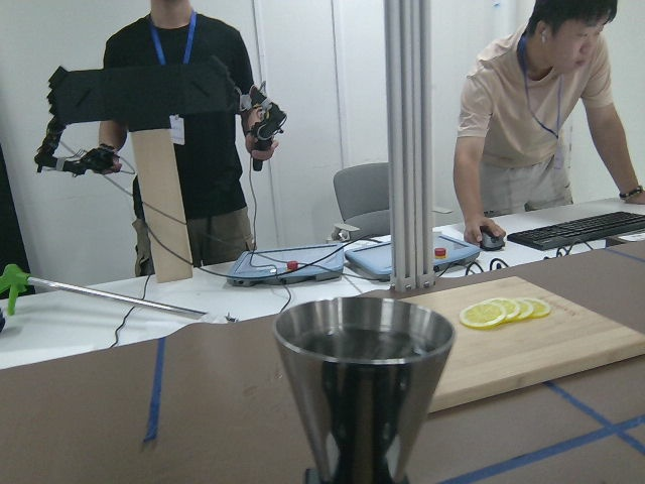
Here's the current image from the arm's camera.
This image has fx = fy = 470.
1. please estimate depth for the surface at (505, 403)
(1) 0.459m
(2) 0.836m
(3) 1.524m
(1)
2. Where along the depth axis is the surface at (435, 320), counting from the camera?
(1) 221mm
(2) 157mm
(1)
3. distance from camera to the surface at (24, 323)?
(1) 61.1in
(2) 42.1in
(2)
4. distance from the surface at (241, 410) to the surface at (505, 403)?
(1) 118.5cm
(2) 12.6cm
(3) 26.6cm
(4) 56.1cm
(3)
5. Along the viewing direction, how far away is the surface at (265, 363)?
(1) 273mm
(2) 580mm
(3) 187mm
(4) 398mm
(2)
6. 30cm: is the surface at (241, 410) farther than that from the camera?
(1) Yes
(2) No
(1)
